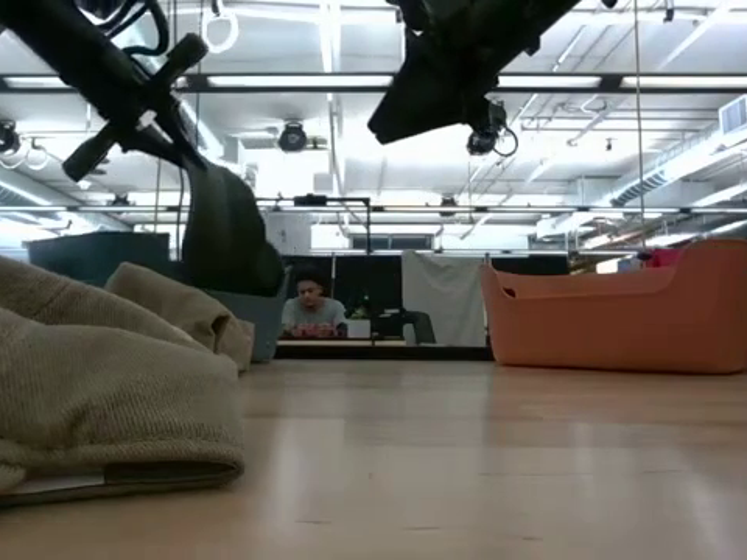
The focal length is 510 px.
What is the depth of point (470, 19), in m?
0.322
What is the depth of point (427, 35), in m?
0.375
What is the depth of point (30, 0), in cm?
42.1
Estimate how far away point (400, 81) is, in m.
0.400
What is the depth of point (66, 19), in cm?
43.6
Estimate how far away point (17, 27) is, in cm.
43.0
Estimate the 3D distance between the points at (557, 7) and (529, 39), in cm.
2.8
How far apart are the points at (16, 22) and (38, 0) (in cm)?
2.6
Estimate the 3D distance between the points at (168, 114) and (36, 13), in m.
0.126
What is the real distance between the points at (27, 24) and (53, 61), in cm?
3.3
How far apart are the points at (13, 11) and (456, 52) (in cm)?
36.7
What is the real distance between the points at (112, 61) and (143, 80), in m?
0.030
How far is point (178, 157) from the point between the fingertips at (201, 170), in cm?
3.0
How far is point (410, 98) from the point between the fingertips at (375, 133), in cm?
4.5
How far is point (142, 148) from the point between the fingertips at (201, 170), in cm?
6.4
